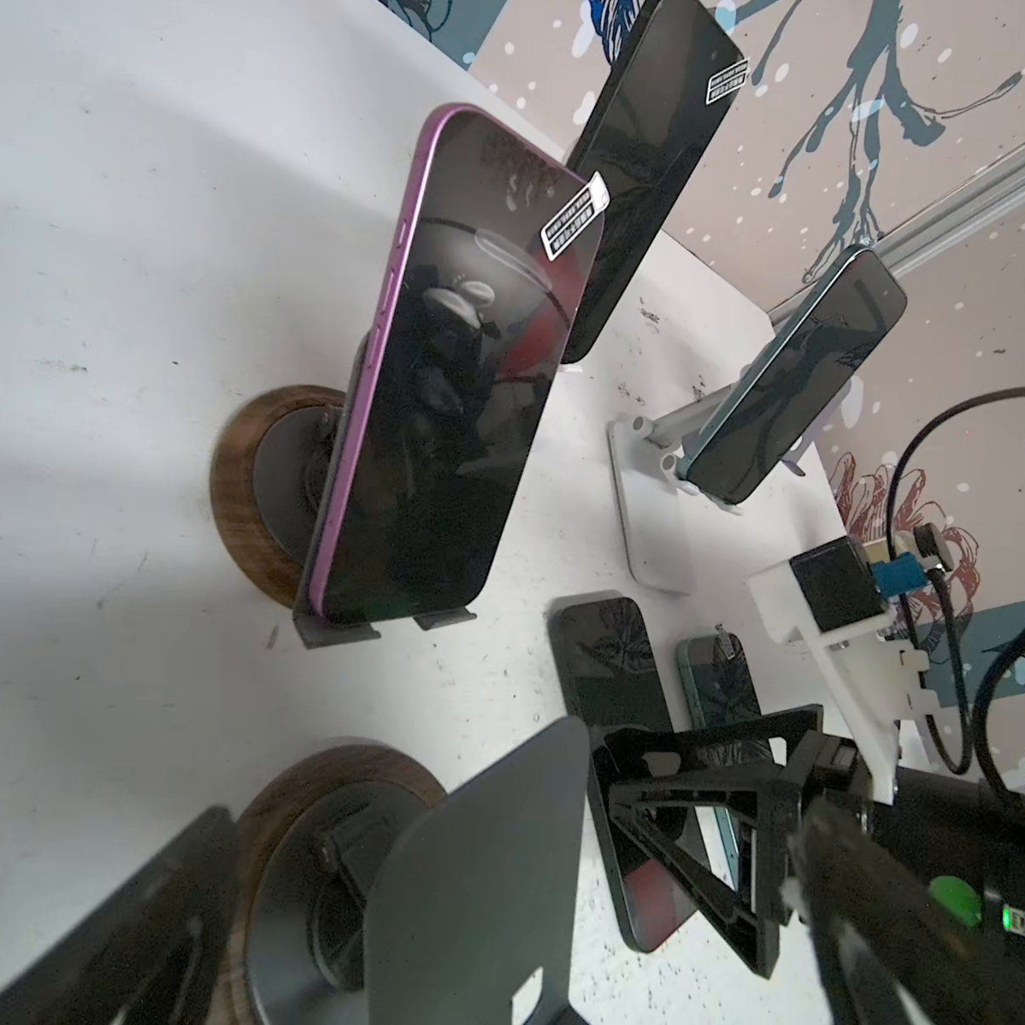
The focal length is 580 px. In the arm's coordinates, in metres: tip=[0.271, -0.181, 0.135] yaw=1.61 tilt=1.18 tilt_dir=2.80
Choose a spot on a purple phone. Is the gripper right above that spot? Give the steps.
Purple phone: pixel (463, 347)
Where the gripper would land: (440, 834)
Error right in the image ≈ -0.001 m
Error up in the image ≈ 0.120 m
Image right, in the arm's axes = (cos(yaw), sin(yaw)) = (cos(1.61), sin(1.61)) = (-0.039, 0.999)
Image up, in the arm's axes = (-sin(yaw), cos(yaw)) = (-0.999, -0.039)
Move = error right × image right + error up × image up = -0.001 × (-0.039, 0.999) + 0.120 × (-0.999, -0.039) = (-0.120, -0.006) m
New position = tip + move = (0.271, -0.181) + (-0.120, -0.006) = (0.151, -0.187) m
Length of the move = √((-0.120)² + (-0.006)²) = 0.120 m
Lined up (within 0.02 m)? 0.120 ≥ 0.02, so no
